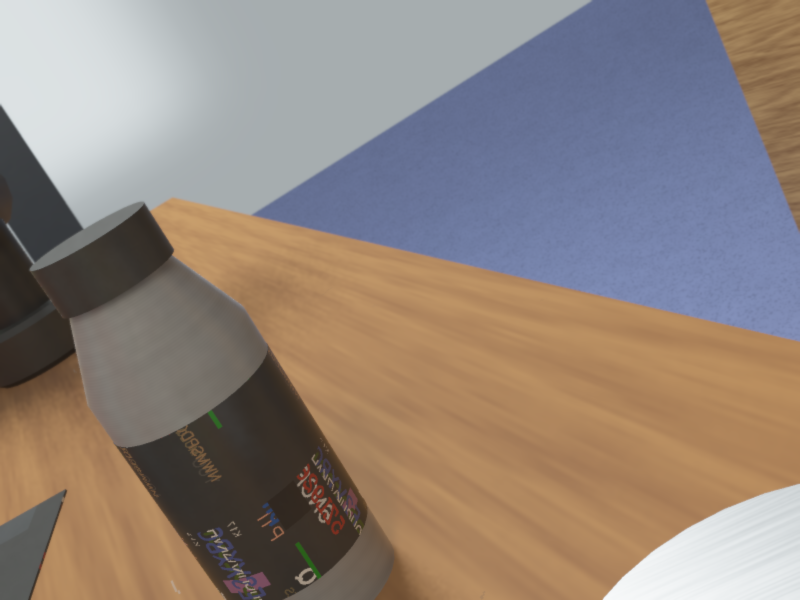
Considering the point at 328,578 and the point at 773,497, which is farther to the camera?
the point at 328,578

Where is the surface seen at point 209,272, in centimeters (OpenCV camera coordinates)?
(-12.6, -1.8, 67.3)

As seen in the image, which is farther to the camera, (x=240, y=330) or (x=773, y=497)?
(x=240, y=330)

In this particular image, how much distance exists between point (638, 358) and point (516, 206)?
8.784 ft

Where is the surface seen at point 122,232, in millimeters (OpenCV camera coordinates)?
(-61, -15, 225)

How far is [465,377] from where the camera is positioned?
1.115 ft

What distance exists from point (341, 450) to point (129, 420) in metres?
0.118

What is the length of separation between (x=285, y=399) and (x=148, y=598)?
0.358ft

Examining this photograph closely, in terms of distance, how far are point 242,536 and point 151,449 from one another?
0.030 m

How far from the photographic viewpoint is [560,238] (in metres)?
2.543

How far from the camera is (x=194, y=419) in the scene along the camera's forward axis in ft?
0.750

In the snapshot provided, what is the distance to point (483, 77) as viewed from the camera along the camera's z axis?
497.5 cm

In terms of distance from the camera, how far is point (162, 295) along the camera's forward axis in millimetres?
229

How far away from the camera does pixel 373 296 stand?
1.515ft

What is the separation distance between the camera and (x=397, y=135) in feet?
15.624

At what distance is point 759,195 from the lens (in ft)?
7.159

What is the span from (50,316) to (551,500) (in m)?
0.475

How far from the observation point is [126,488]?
0.404m

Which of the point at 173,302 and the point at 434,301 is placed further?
the point at 434,301

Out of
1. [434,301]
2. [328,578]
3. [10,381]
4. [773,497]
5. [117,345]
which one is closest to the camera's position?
[773,497]

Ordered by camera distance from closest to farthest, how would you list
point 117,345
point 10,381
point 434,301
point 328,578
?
point 117,345 → point 328,578 → point 434,301 → point 10,381

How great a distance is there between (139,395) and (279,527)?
46mm

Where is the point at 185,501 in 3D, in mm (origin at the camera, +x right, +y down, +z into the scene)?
(-50, 47, 237)
